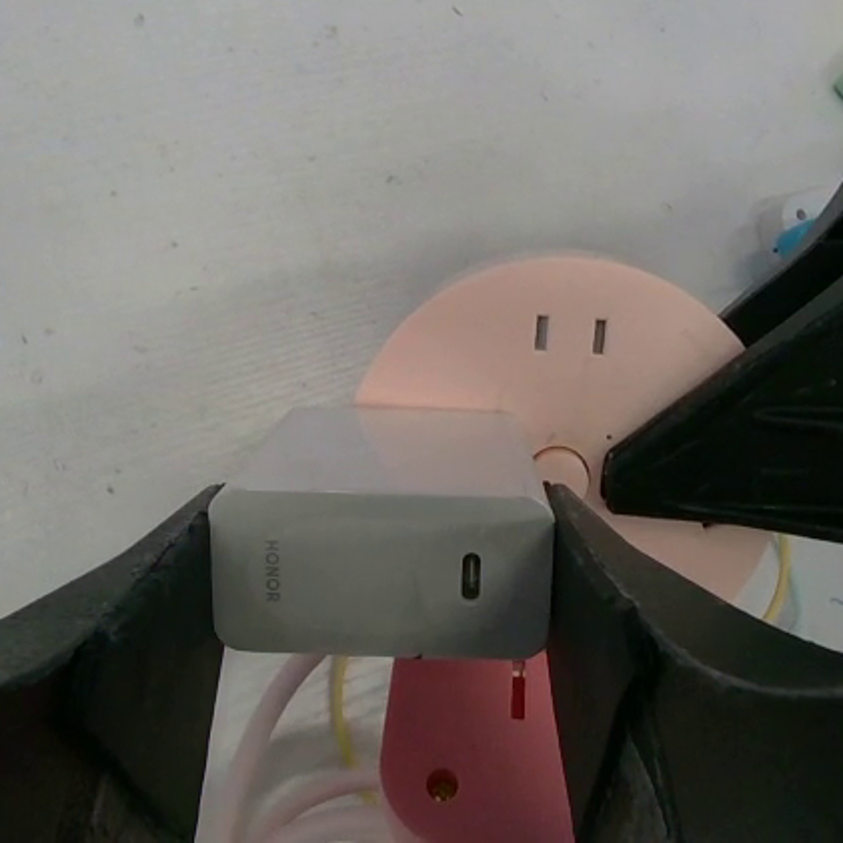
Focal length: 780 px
If this image were a map with north pointing up, which of the round pink socket or the white adapter would lie further north?
Answer: the round pink socket
If a spotlight sweeping sideways lit the white adapter first and then the round pink socket, which way was it moving, right or left?
Answer: right
If the photo were cut vertically halfway between the white adapter and the round pink socket, would the white adapter be on the right or left piece?
Answer: left
